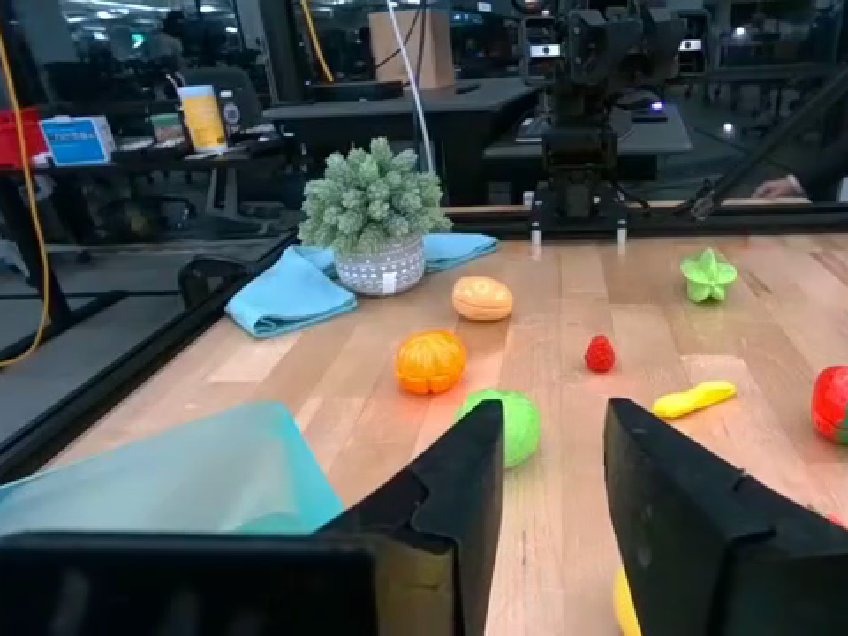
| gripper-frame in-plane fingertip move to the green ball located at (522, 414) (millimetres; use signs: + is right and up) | (1, -106) |
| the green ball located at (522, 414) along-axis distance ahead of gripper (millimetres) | 195 |
